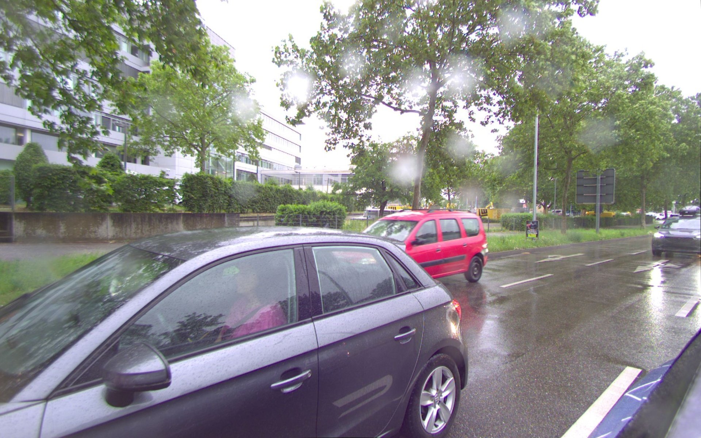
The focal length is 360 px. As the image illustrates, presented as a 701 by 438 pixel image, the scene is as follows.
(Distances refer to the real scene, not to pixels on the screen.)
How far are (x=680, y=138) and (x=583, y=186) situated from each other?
820 inches

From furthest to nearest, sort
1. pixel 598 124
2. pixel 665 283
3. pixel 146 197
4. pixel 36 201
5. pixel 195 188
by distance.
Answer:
1. pixel 598 124
2. pixel 195 188
3. pixel 146 197
4. pixel 36 201
5. pixel 665 283

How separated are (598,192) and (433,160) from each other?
19436 mm

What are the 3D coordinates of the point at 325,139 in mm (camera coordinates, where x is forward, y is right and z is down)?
(14089, -783, -2809)

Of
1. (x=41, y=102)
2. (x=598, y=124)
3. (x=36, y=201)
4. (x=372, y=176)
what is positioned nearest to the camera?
(x=41, y=102)

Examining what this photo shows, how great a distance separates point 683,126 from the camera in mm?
34897

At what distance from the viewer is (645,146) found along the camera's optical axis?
23.0 meters

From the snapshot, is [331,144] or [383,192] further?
[383,192]

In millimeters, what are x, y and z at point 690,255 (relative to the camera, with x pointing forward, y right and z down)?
(13974, 13277, 1511)

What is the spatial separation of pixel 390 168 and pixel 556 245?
55.6ft

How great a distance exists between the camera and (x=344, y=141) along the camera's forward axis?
14776 mm

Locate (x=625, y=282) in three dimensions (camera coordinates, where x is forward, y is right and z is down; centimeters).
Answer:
(837, 645, 151)

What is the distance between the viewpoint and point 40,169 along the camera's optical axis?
13.6 meters

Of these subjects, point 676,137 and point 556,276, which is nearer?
point 556,276

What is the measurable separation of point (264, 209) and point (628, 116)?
849 inches

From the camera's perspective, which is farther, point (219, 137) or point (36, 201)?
point (219, 137)

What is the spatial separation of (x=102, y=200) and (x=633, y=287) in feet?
70.0

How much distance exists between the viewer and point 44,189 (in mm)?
13703

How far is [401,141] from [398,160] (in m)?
3.18

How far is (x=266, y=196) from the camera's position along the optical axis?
80.0ft

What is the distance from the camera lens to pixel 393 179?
32.4 metres

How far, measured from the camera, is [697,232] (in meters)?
14.0

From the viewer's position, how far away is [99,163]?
17.7m
